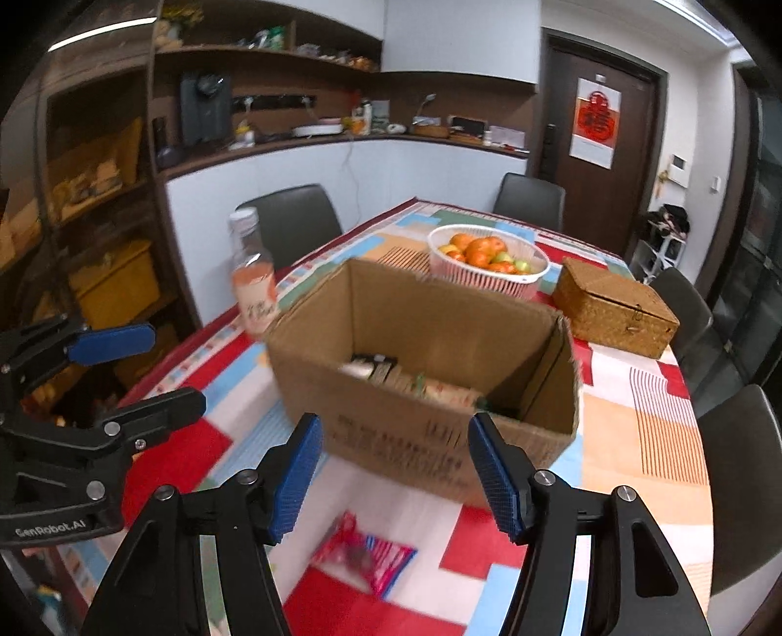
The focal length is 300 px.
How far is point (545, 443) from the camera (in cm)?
15.7
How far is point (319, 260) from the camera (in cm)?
61.6
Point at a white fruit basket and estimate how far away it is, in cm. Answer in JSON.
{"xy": [517, 285], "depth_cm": 49.0}
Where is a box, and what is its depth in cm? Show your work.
Pixel: (506, 347)
Opposite edges: (395, 479), (447, 281)
Size in the image = √((447 - 395)² + (479 - 281)²) = 205 px
Actual size ≈ 19.5 cm
Depth = focal length × actual size / size in the image = 300 × 19.5 / 205 = 28.5 cm
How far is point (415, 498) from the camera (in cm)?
26.4
